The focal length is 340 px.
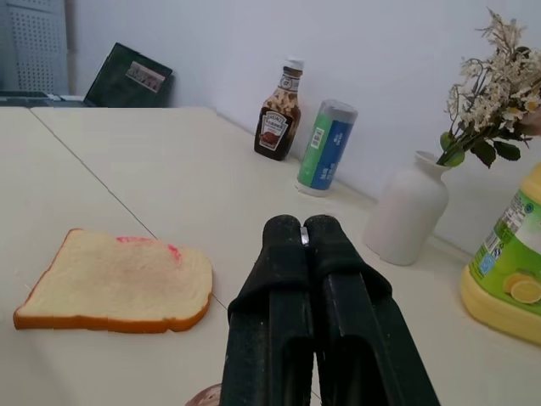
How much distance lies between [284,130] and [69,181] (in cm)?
37.1

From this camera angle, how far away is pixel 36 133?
49.6cm

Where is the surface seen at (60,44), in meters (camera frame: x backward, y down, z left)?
(-1.308, -0.633, 0.837)

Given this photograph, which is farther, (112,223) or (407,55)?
(407,55)

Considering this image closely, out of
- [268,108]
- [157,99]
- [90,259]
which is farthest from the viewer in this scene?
[157,99]

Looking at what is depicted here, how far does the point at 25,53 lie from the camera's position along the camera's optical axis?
122.7 cm

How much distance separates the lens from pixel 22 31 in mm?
1189

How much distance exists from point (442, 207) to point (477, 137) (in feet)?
0.30

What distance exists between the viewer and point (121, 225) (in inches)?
14.23

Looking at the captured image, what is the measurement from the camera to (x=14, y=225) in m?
0.32

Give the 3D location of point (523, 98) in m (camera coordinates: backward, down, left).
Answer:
(-0.325, -0.102, -0.247)

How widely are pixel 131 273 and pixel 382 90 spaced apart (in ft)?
1.61

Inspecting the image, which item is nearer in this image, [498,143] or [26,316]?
[26,316]

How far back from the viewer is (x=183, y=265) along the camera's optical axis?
1.037 ft

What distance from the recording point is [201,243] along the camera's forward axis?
1.219 ft

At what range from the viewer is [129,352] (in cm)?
24.0

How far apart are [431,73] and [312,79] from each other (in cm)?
21.6

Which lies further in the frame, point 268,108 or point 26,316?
point 268,108

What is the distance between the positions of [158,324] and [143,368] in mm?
35

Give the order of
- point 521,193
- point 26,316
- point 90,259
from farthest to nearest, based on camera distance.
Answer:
1. point 521,193
2. point 90,259
3. point 26,316

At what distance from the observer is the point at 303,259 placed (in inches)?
2.96

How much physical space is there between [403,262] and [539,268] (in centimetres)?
14.1

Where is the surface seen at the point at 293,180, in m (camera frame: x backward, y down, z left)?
(-0.598, -0.040, -0.041)
